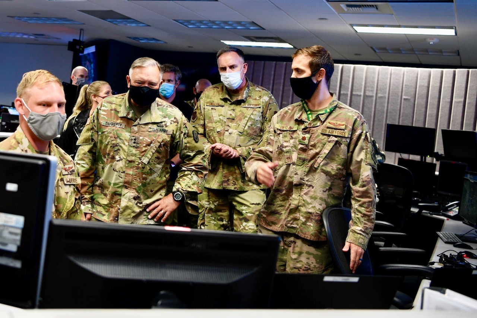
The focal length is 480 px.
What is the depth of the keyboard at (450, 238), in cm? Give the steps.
Opposite edges: (436, 232), (461, 241)
True size ≈ 20.1 cm
Size in the image = √((461 - 436)² + (241 - 232)²) = 27 px
Distance = focal length · true size / size in the image = 480 · 20.1 / 27 = 357.3 cm
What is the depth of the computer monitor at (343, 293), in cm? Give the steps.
Opposite edges: (272, 291), (395, 294)
True size ≈ 29.2 cm
Size in the image = √((395 - 272)² + (294 - 291)²) = 123 px
Distance = focal length · true size / size in the image = 480 · 29.2 / 123 = 114.0 cm
